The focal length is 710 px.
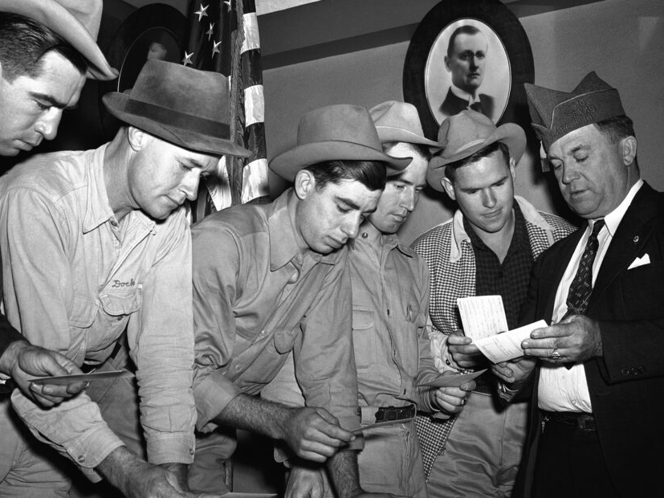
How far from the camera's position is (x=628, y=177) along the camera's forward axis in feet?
9.40

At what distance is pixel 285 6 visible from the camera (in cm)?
467

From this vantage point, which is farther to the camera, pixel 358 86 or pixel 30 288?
pixel 358 86

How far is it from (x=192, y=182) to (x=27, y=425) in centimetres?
92

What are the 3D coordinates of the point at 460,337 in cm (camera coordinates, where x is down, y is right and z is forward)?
(35, 50, 277)

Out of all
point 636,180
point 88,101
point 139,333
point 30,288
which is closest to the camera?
point 30,288

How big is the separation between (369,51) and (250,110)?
1.31 meters

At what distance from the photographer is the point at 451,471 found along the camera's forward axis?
340 cm

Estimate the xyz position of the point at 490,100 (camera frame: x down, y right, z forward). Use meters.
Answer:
(-0.88, 0.94, 4.21)

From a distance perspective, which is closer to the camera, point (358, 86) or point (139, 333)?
point (139, 333)

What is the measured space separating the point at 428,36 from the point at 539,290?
2.03 metres

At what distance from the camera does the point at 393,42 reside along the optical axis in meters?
4.78

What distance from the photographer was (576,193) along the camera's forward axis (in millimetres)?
2870

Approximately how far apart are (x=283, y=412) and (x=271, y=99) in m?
3.31

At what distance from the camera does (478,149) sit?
11.1 ft

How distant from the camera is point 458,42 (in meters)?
4.27

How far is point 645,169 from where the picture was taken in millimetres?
3930

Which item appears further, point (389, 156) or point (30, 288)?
point (389, 156)

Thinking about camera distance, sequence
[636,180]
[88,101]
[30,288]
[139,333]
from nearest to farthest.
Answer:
1. [30,288]
2. [139,333]
3. [636,180]
4. [88,101]

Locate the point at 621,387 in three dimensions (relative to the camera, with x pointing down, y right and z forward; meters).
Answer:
(0.48, 1.00, 2.47)

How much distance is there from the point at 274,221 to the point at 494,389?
4.61 ft

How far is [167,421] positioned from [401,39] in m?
3.30

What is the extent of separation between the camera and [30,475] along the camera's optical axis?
2.25 metres
